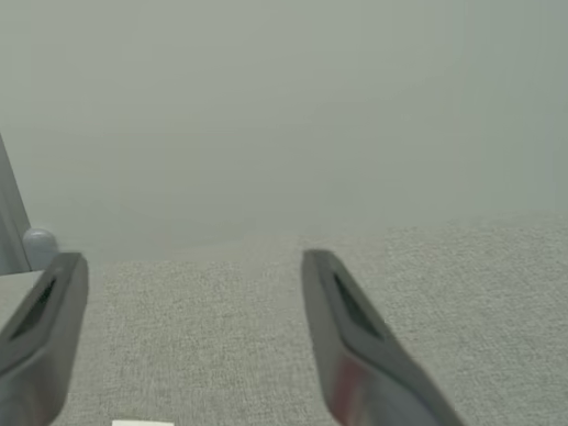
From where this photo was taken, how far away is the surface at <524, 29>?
64.0 cm.
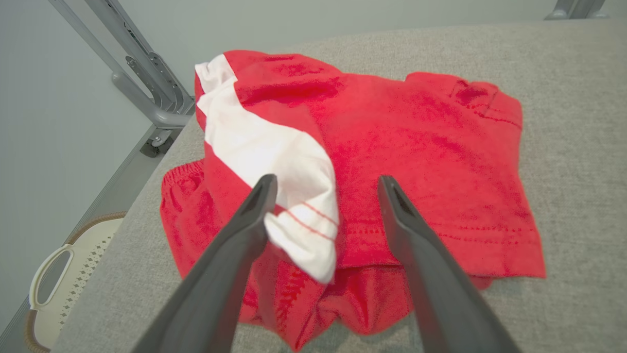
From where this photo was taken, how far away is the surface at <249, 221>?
8.2 cm.
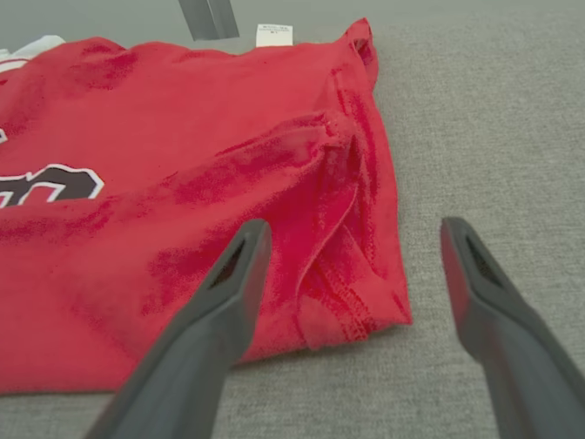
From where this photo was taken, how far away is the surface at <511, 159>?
19.3 cm.
